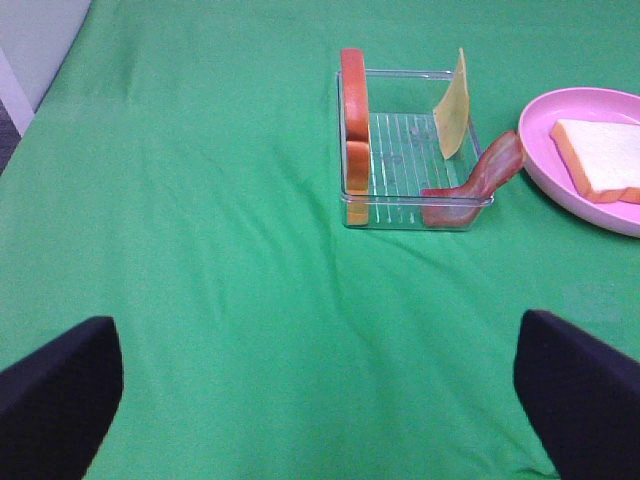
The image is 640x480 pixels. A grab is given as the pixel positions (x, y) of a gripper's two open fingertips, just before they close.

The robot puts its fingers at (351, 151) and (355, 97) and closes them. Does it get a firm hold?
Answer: No

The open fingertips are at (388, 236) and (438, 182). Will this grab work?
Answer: Yes

